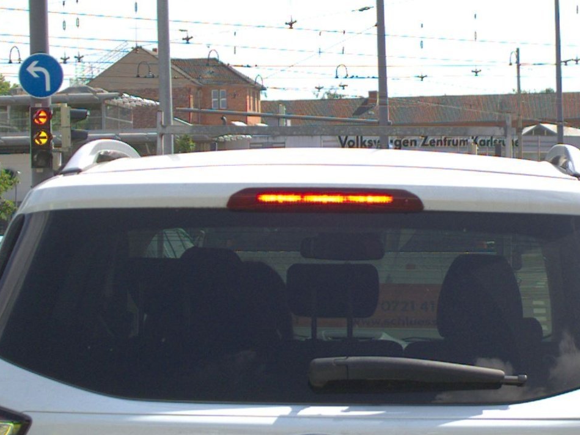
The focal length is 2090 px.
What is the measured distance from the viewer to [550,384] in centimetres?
365

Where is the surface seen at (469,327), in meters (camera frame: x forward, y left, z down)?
(3.63, -0.31, 0.19)

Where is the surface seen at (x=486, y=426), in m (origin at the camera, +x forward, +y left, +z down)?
(3.60, -0.34, 0.36)

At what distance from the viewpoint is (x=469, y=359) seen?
3608mm

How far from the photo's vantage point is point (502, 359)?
360cm

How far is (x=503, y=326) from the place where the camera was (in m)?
3.60

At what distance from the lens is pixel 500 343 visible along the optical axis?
365cm

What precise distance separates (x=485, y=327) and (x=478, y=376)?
0.10 meters

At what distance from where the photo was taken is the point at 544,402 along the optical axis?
3552mm

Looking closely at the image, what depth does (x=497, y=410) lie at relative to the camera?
3608mm

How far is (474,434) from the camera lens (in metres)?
3.55

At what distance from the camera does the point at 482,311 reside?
3652mm

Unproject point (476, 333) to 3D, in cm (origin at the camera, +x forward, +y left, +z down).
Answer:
(356, -32, 20)
